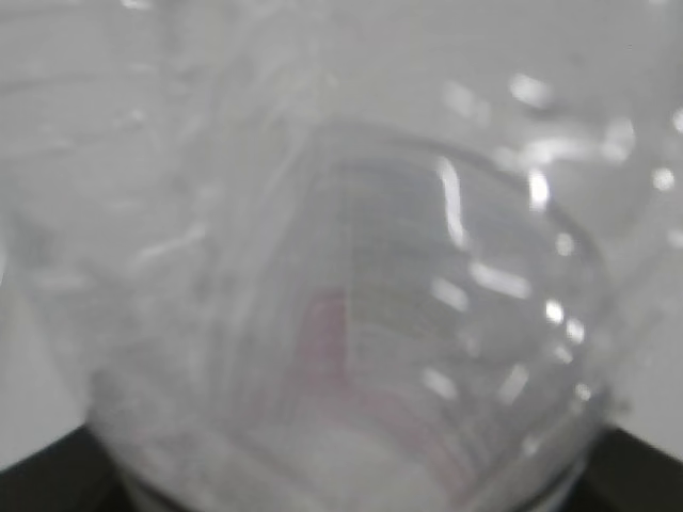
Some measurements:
1. Estimate the distance from the camera to pixel (x=5, y=332).
37.2 cm
2. In the actual world, pixel (x=56, y=405) is how far from pixel (x=5, y=332)?
6.5 cm
3. What's the z-distance of pixel (x=56, y=405) from the camera?
35.9 cm
